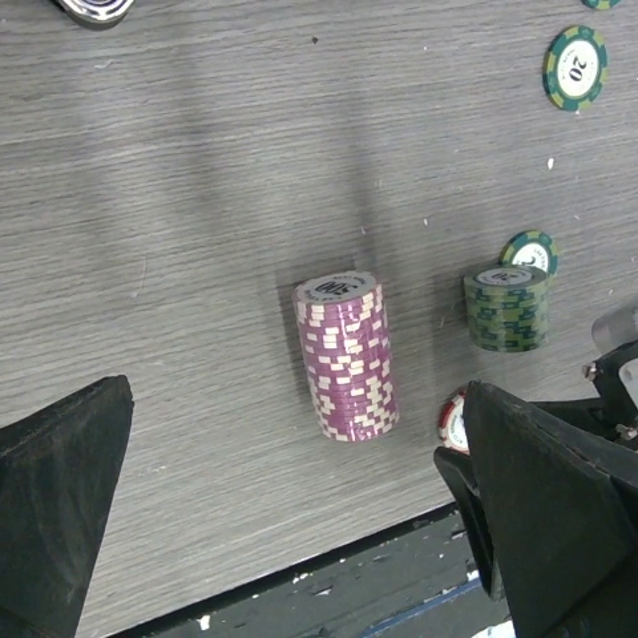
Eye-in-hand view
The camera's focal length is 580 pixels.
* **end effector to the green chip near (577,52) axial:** 8.1 in
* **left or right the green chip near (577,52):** right
